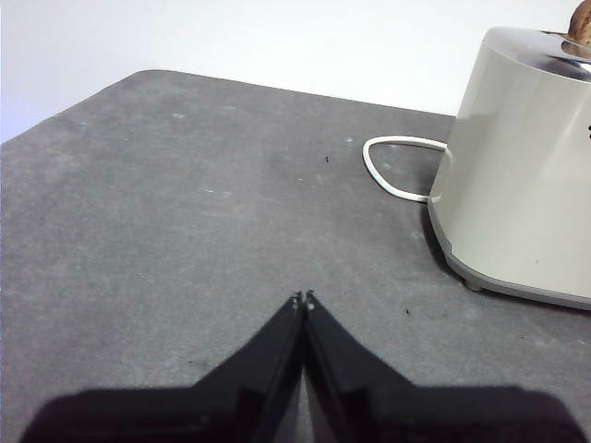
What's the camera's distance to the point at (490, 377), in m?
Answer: 0.268 m.
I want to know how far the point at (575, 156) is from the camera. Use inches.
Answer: 10.2 in.
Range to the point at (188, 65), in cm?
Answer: 72.8 cm.
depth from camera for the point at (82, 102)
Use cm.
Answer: 56.1 cm.
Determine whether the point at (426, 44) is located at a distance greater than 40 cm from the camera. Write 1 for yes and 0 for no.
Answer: 1
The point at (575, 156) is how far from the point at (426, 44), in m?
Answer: 0.511 m.
